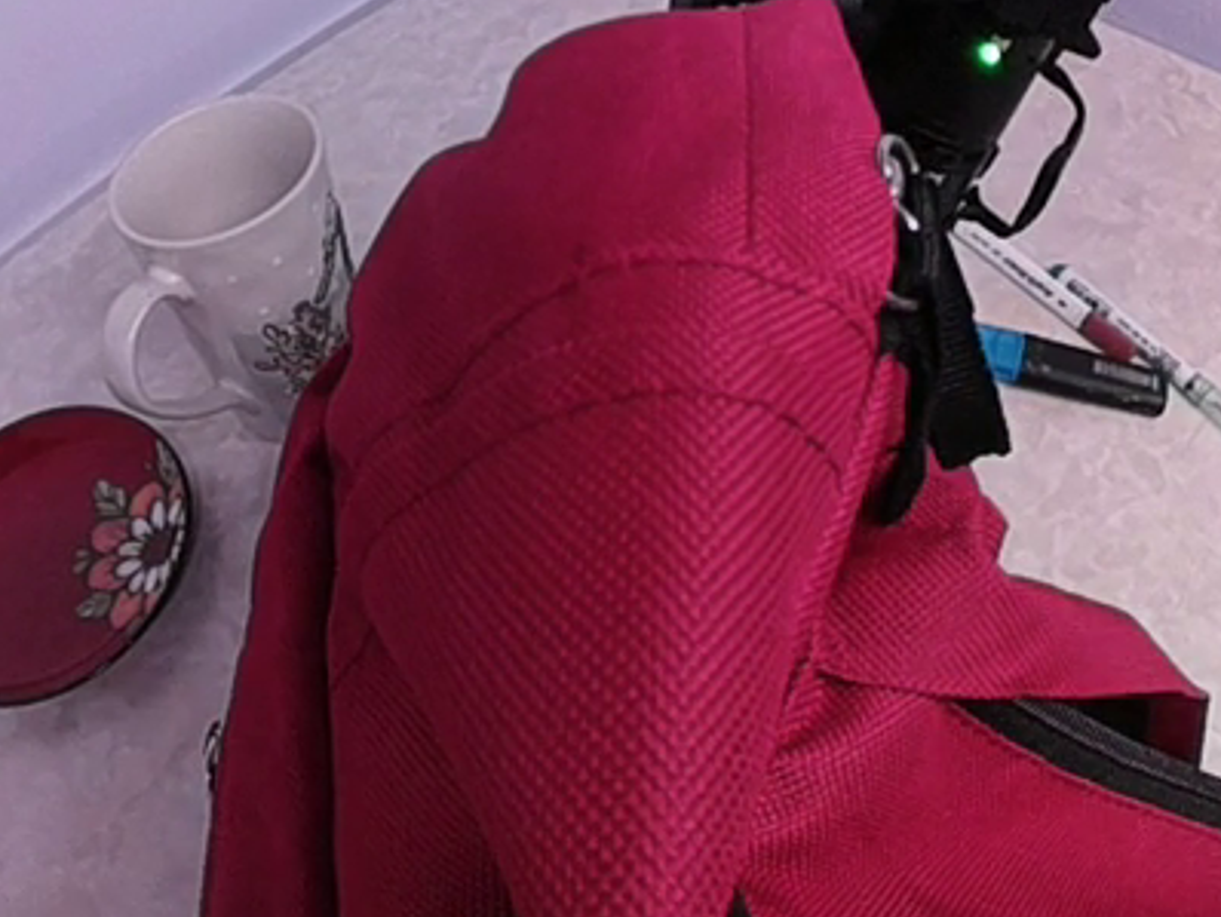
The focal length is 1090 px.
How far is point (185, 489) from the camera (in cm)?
45.3
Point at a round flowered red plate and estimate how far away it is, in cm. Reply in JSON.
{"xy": [47, 544], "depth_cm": 45.0}
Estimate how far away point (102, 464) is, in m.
0.473
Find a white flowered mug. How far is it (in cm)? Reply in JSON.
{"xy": [274, 329], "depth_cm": 42.8}
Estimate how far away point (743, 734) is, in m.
0.072
